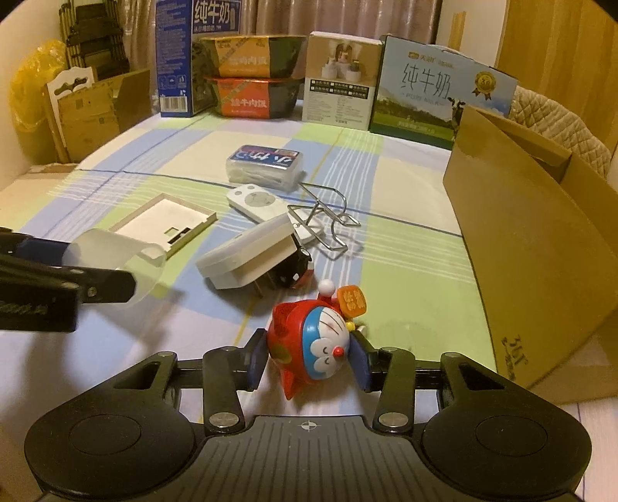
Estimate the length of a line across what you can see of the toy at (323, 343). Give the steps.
Real size ≈ 3.6 cm
Opposite edges: (300, 300), (337, 369)
Apparent size = sqrt((337 - 300)^2 + (369 - 300)^2) = 78 px
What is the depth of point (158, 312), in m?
0.193
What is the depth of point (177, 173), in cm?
34.1
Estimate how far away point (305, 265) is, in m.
0.206
